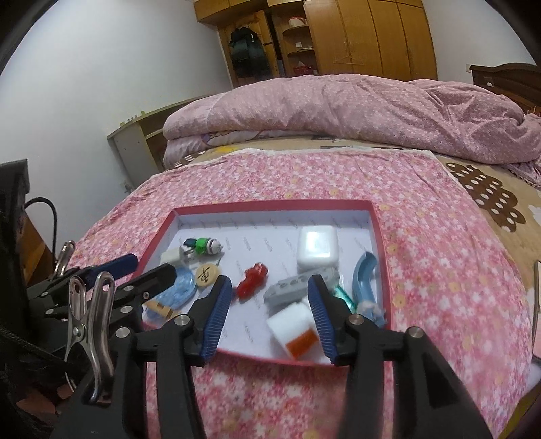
1. Of the point at x=236, y=61 and the point at x=381, y=210, which lies nearer to the camera?
point at x=381, y=210
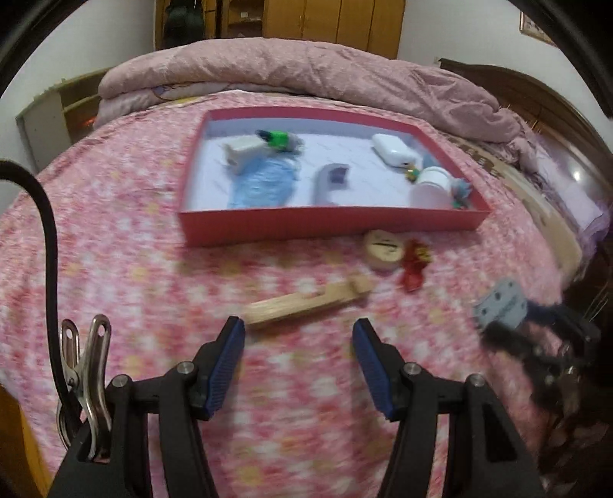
2. Of the point at x=134, y=336 and the point at x=148, y=97, which lies nearer to the camera?
point at x=134, y=336
